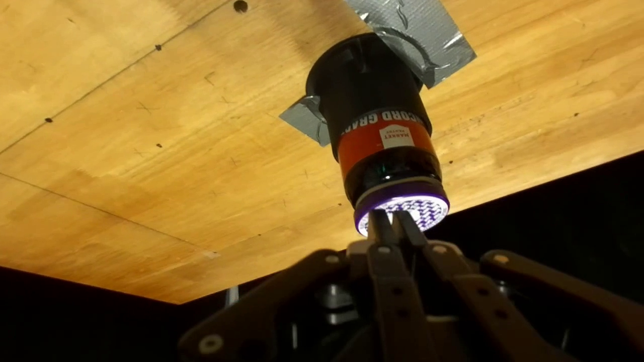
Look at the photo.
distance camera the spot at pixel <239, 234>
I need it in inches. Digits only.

22.3

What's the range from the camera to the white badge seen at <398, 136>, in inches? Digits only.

10.0

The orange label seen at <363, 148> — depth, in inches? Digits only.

10.1

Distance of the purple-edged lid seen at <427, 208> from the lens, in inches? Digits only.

9.8

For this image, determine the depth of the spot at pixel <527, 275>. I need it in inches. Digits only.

4.4

